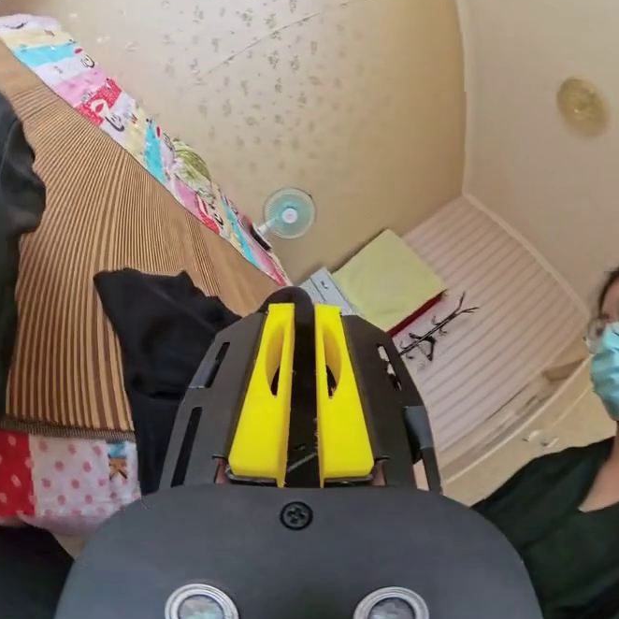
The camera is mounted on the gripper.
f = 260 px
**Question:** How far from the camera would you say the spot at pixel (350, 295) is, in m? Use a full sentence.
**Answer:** The spot at pixel (350, 295) is at a depth of 2.81 m.

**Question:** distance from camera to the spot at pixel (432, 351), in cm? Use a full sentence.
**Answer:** Relative to the camera, the spot at pixel (432, 351) sits at a depth of 257 cm.

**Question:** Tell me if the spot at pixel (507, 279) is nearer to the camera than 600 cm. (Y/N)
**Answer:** Y

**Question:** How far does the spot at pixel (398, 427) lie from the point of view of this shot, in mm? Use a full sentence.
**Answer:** From where the picture was taken, the spot at pixel (398, 427) is about 70 mm away.

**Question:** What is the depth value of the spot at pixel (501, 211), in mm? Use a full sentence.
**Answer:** In this image, the depth of the spot at pixel (501, 211) is roughly 2679 mm.

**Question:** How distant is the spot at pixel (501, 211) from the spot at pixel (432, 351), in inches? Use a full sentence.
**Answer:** The 3D distance between the spot at pixel (432, 351) and the spot at pixel (501, 211) comes to 79 in.

